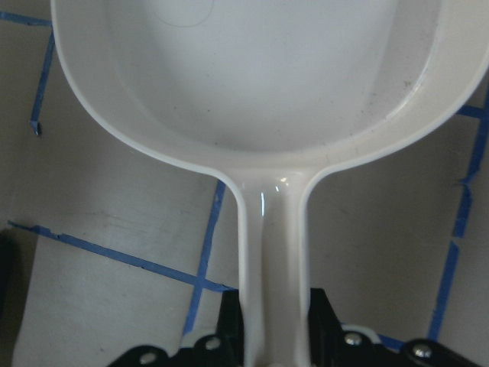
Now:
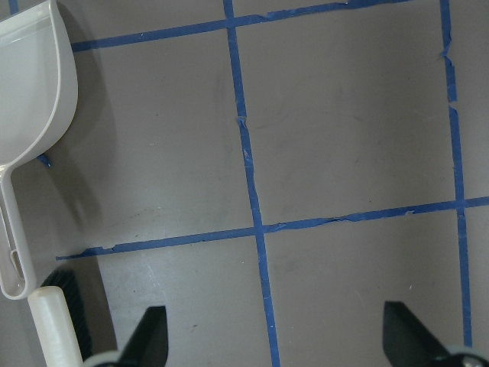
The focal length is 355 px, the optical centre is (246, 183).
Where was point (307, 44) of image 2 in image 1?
hidden
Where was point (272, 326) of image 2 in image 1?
out of view
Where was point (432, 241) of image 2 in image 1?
out of view
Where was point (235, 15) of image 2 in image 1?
hidden
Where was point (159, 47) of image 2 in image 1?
hidden
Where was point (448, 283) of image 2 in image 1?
out of view
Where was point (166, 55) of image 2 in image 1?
hidden
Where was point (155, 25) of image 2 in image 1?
hidden
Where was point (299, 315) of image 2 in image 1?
out of view
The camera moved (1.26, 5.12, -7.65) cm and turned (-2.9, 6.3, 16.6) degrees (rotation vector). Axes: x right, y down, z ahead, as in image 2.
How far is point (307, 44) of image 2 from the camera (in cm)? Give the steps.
In image 1: hidden, so can't triangulate
Depth ≈ 39.7 cm
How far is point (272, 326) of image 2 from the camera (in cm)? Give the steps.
In image 1: out of view, so can't triangulate
Depth ≈ 43.6 cm
